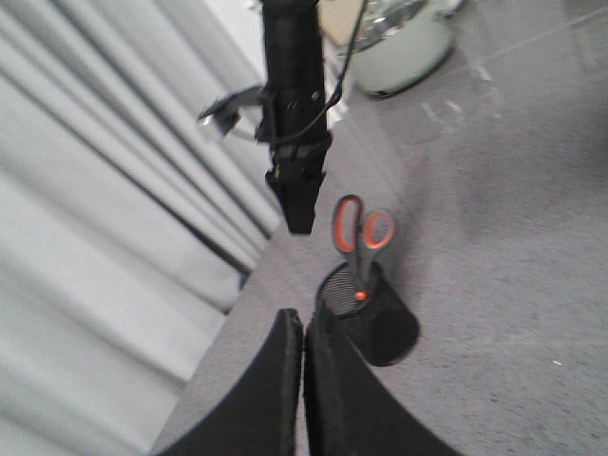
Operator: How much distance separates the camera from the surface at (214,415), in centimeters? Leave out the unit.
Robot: 6.9
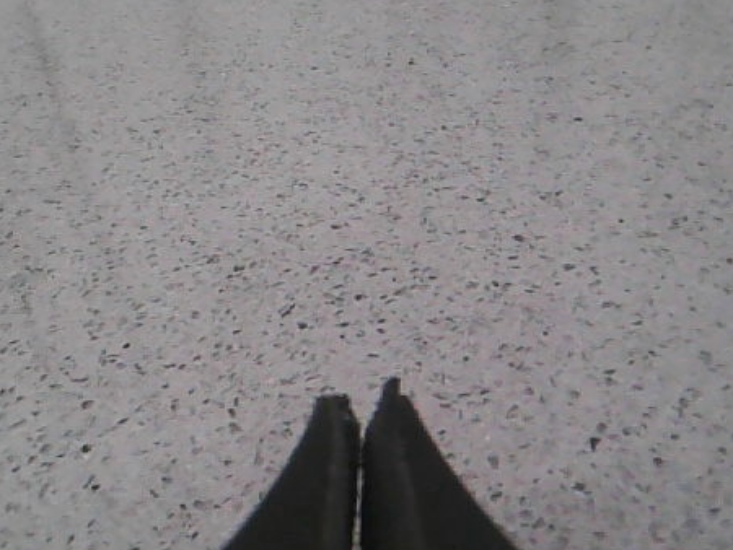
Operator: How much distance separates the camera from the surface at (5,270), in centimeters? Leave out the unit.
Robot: 23.4
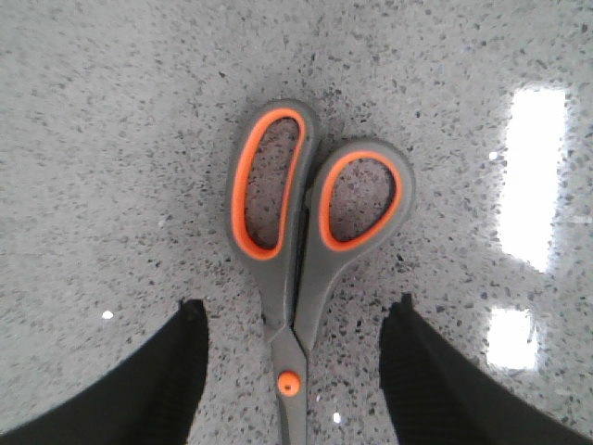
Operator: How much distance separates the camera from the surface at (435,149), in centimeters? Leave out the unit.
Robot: 18.3
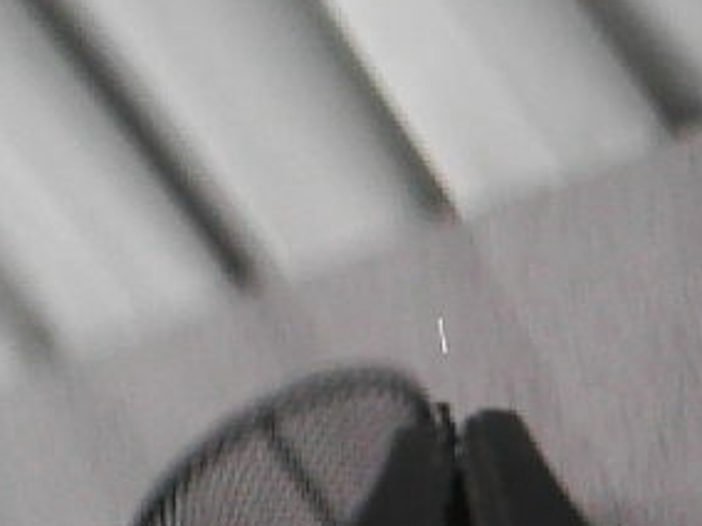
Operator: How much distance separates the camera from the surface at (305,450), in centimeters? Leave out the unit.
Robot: 37.2
